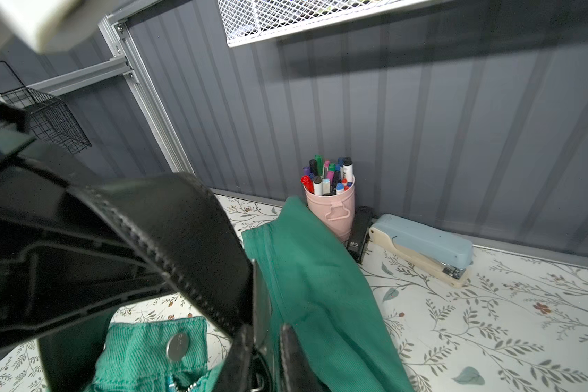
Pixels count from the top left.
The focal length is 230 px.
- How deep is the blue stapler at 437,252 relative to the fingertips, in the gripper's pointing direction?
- Roughly 22.2 centimetres ahead of the tips.
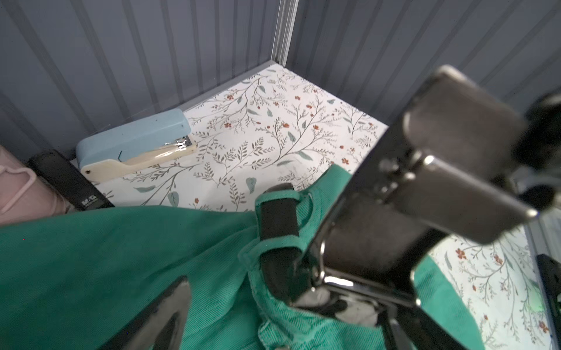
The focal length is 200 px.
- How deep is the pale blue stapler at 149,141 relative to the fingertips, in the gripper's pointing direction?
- Roughly 21.5 centimetres ahead of the tips.
